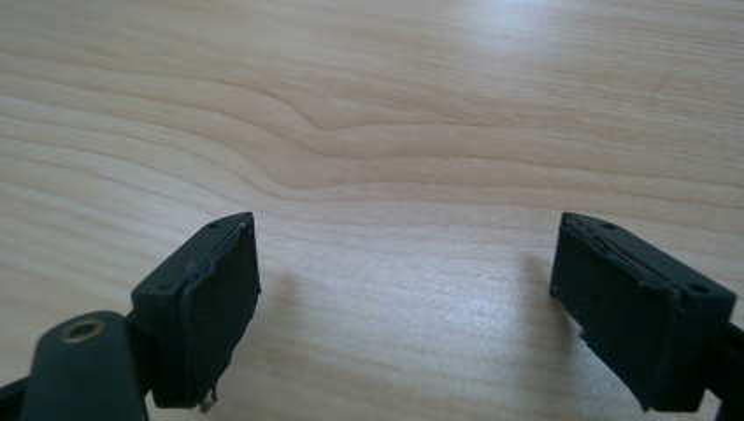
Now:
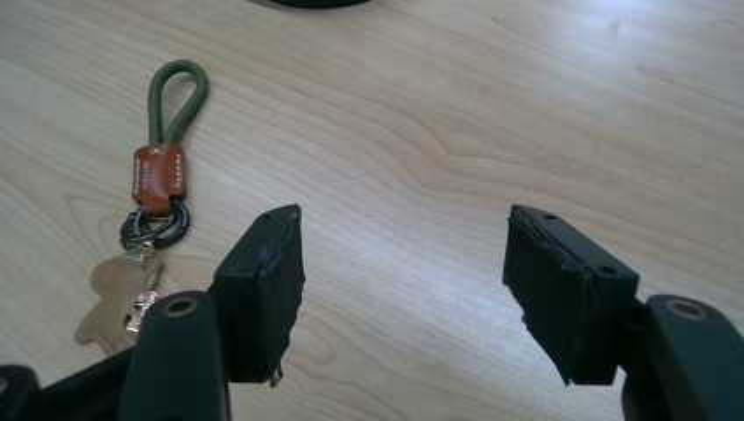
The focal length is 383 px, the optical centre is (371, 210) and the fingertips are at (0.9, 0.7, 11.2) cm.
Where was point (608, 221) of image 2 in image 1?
[570, 179]
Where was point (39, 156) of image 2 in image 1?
out of view
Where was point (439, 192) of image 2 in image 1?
[312, 188]
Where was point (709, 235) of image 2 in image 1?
[715, 167]
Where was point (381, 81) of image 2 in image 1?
[211, 51]
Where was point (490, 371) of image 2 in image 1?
out of view
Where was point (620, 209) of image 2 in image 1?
[582, 157]
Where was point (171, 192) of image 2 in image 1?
out of view
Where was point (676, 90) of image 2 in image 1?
out of view
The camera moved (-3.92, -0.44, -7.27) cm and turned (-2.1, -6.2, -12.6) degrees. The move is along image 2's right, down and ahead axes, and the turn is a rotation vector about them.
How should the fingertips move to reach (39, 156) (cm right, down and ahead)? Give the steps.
Same point in image 1: out of view, so can't triangulate
Depth by eye ≈ 22.5 cm
Right of the camera ≈ -19.7 cm
Down from the camera ≈ -3.2 cm
Offset = (right, down, depth) - fingertips = (-19.7, -3.2, 22.5) - (0.9, 0.7, 11.2) = (-20.6, -3.9, 11.3) cm
Is that point where the fingertips would close? no
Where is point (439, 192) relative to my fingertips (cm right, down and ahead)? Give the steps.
Same point in image 1: (312, 188)
Lens distortion: small
Without the rotation = (312, 188) rotated by (2.1, 6.2, 12.6) degrees = (361, 167)
Disparity in x = 361 - 439 = -78 px
Pixels from centre = 361 - 371 = -10 px
Depth = (focal length * move right - pixels from centre * move ahead) / disparity = (383 * (-3.92) - (-10) * (-7.27)) / (-78) = (-1501.36 - 72.7) / (-78) = -1574.06 / (-78) = 20.2 cm
Right of the camera = (x - centre x) * depth / focal length = (439 - 371) * 20.2 / 383 = 3.6 cm
Down from the camera = (y - centre y) * depth / focal length = (192 - 210) * 20.2 / 383 = -0.9 cm
Offset = (right, down, depth) - fingertips = (3.6, -0.9, 20.2) - (0.9, 0.7, 11.2) = (2.7, -1.6, 9.0) cm
Is that point where the fingertips would close? no
